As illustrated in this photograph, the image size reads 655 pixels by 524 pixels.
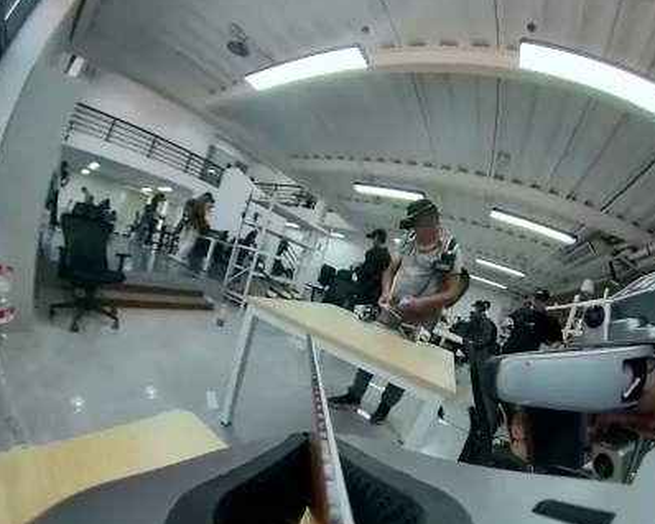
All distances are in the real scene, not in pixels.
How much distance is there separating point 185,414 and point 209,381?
1.517 metres

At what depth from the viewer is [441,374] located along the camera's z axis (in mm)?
859

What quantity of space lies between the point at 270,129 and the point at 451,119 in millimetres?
2473

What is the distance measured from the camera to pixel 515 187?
9.307 ft

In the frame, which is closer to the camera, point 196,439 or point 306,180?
point 196,439

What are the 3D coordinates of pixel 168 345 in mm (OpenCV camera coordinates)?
(-1348, 661, 1780)

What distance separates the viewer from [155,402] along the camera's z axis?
1.070 meters

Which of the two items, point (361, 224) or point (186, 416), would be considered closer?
point (186, 416)

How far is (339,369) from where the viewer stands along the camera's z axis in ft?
8.345

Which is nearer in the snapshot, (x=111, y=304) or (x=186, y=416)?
(x=186, y=416)

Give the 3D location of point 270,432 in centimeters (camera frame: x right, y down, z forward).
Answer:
(-32.5, 98.2, 120.1)

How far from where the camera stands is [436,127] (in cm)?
255.4

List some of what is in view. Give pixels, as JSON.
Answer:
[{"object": "stand", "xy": [333, 493]}]

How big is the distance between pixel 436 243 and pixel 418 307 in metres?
0.434

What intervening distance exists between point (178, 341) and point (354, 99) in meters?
2.995

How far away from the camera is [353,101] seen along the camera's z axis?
2590mm

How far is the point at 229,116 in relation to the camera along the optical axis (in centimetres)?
338.5

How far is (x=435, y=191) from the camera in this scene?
3968mm
